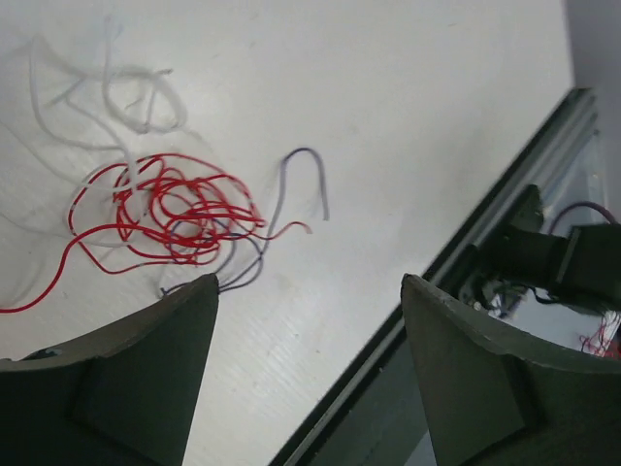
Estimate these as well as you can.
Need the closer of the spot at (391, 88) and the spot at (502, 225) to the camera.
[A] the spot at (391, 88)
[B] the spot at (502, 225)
[A]
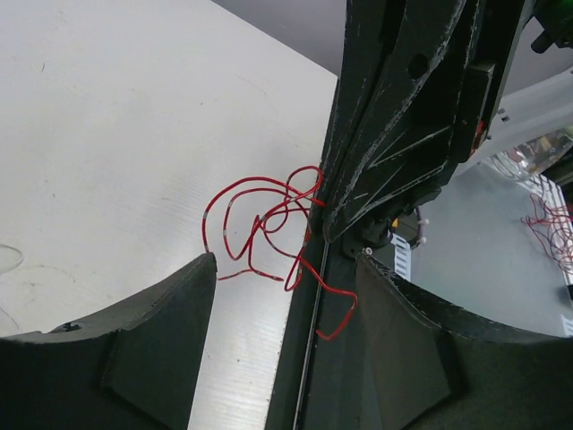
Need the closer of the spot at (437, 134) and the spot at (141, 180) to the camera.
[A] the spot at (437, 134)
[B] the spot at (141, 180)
[A]
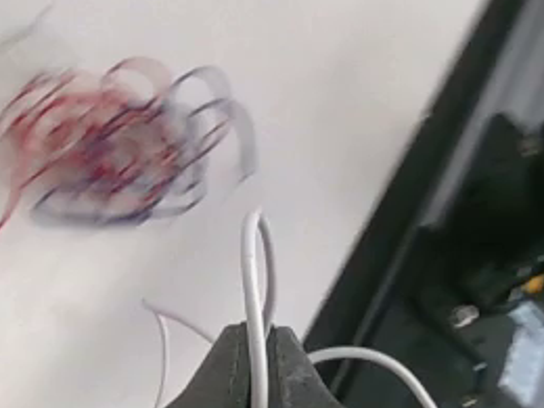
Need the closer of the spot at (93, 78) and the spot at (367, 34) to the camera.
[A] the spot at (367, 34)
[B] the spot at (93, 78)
[B]
